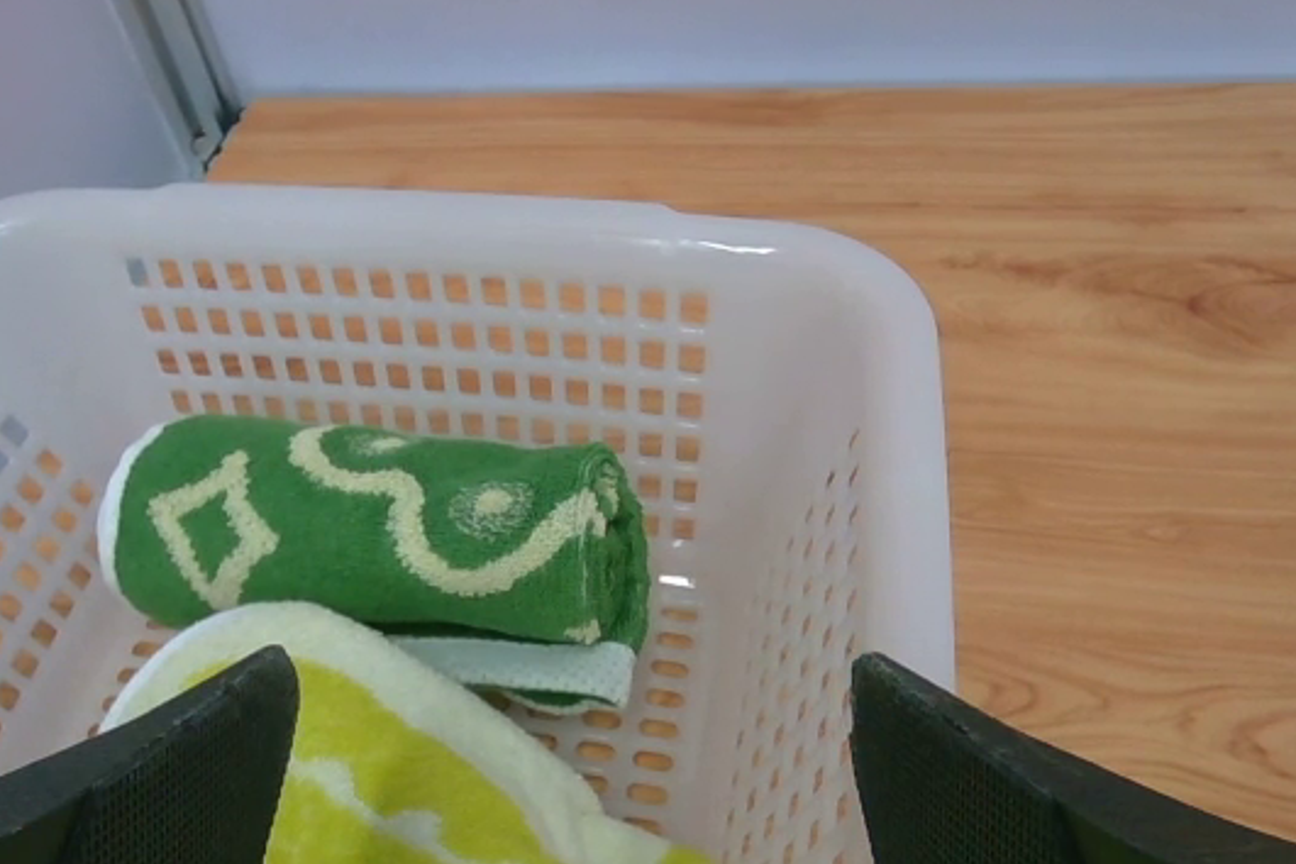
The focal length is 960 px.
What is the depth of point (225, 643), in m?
0.206
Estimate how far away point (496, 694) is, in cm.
26.0
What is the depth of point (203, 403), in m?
0.287
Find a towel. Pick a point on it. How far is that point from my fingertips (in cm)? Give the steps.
Where the fingertips would meet: at (568, 690), depth: about 14.9 cm
Towel: at (496, 552), depth: about 22.4 cm
Forward = object depth - fingertip depth = 22.4 - 14.9 = 7.5 cm
Right of the fingertips: about -1.7 cm
Down from the fingertips: about -2.2 cm
Distance = sqrt(forward^2 + right^2 + down^2) = sqrt(7.5^2 + (-1.7)^2 + (-2.2)^2) = 8.0 cm
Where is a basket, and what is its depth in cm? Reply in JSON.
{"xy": [750, 357], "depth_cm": 23.6}
